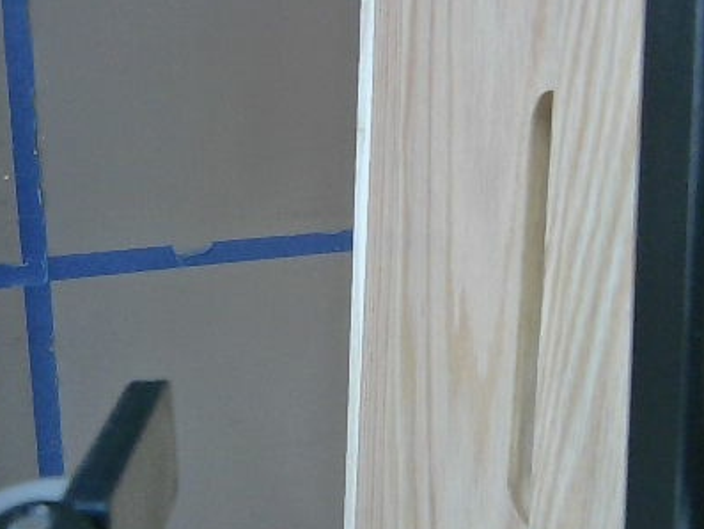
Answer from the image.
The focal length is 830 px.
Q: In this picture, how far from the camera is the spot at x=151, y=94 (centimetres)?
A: 33.0 centimetres
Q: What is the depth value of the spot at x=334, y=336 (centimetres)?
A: 37.7 centimetres
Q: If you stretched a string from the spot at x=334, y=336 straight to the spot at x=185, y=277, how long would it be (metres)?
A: 0.073 metres
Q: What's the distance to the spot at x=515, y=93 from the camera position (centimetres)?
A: 23.6 centimetres
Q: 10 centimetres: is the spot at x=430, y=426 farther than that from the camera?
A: yes
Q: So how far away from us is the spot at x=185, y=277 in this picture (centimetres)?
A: 34.9 centimetres
